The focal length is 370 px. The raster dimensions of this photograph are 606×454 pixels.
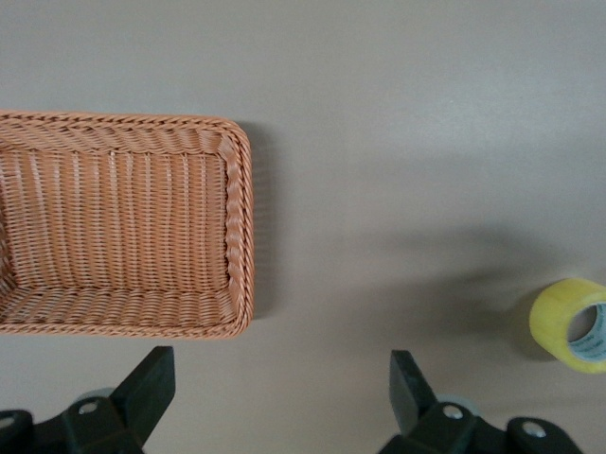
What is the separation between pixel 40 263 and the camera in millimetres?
457

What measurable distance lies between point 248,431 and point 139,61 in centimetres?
50.0

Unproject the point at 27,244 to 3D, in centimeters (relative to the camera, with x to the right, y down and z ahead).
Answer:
(-34.6, 1.7, 45.3)

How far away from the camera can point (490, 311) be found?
1.610 feet

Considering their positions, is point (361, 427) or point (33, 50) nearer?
point (33, 50)

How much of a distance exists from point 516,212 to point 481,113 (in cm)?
13.3

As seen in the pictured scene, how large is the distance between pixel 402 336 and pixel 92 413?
1.452ft

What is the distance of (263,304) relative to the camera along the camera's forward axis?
478mm

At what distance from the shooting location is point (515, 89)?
1.440 ft

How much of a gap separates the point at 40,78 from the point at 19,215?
165mm

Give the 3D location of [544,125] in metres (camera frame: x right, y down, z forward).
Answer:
(0.294, -0.130, 0.448)

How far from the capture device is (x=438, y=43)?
0.427 meters

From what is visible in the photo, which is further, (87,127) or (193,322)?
(193,322)

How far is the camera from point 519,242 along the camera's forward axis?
1.557 feet

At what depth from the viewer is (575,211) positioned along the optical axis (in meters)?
0.469

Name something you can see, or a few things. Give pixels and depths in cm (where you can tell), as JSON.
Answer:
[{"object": "tape", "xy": [571, 325]}, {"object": "basket", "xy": [238, 237], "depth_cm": 41.8}]

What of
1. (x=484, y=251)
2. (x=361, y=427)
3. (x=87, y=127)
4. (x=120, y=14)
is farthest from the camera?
(x=361, y=427)

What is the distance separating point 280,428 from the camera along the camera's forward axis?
1.684 ft
